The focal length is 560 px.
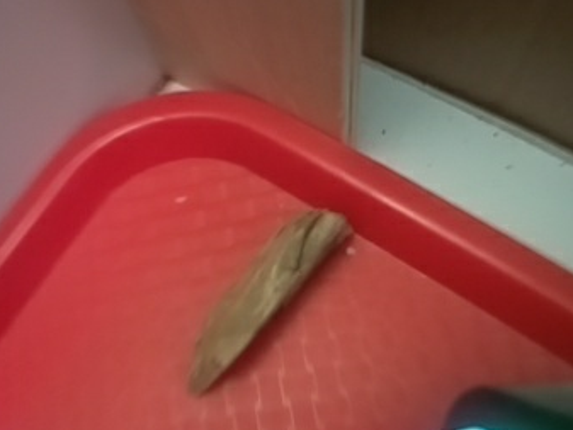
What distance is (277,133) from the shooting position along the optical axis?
17.3cm

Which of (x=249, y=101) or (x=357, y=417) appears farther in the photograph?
(x=249, y=101)

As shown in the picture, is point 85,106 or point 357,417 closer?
point 357,417

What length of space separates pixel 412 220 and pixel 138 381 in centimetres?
9.1

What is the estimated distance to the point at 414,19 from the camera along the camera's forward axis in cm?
18.8

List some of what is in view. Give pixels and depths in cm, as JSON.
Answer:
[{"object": "wood chip", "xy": [264, 296], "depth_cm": 15.3}]

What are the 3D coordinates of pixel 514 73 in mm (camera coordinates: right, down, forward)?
(70, -43, 180)

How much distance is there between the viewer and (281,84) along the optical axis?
0.17 meters

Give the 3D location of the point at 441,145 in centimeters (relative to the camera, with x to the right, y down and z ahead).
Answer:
(5.0, -2.2, 18.6)

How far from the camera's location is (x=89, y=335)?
0.541 ft

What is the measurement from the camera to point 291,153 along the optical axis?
172mm

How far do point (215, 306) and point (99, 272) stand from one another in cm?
4.0

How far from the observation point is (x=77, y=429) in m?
0.15

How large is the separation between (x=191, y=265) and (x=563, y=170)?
0.12 meters

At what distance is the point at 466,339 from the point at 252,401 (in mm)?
62

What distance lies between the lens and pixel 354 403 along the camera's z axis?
152 mm

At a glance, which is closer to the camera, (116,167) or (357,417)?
(357,417)

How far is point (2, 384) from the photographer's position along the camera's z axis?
6.33 inches
